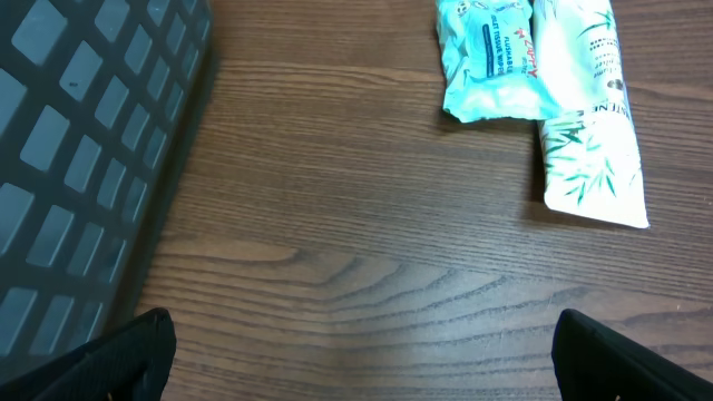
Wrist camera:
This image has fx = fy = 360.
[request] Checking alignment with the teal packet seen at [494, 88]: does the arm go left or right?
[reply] right
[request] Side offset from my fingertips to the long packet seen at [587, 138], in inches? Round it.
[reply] right: 6in
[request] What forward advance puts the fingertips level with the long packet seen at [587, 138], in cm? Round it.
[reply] 15cm
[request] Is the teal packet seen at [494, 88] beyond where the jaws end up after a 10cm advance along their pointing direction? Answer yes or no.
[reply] yes
